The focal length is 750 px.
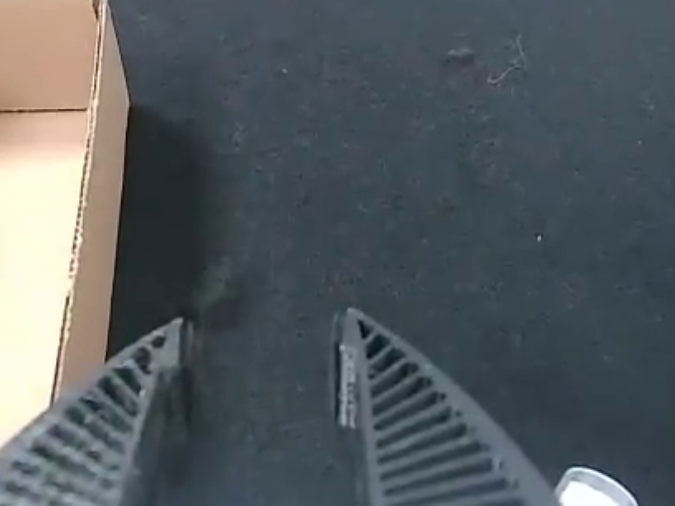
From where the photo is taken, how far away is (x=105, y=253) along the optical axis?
21.3 centimetres

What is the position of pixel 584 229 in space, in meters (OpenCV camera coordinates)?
(0.077, -0.008, 0.247)

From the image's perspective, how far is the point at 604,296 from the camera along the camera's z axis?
0.236 metres

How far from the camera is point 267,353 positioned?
223mm

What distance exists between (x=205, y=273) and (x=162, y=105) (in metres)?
0.073

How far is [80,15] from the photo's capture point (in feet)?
0.738

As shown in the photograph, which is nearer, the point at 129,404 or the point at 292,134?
the point at 129,404

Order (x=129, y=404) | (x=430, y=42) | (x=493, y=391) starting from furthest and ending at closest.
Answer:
1. (x=430, y=42)
2. (x=493, y=391)
3. (x=129, y=404)

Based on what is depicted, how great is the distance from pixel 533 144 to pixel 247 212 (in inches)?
3.94

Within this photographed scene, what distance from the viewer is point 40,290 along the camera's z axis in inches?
8.99

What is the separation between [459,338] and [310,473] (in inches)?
2.32

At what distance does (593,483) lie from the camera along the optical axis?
0.209 meters

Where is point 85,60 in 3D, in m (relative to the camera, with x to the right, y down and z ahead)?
(-0.084, -0.064, 0.242)

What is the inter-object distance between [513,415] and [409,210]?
71mm

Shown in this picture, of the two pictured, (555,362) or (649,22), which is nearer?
(555,362)

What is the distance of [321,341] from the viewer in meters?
0.225

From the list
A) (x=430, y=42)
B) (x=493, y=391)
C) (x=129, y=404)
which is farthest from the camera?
(x=430, y=42)

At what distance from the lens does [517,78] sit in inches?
10.94

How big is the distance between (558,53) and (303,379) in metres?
0.156

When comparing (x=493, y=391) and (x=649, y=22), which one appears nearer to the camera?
(x=493, y=391)

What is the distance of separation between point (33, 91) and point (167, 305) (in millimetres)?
94

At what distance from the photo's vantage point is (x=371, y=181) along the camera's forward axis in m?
0.254

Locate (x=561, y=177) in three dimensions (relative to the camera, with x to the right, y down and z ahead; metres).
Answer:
(0.073, -0.025, 0.257)
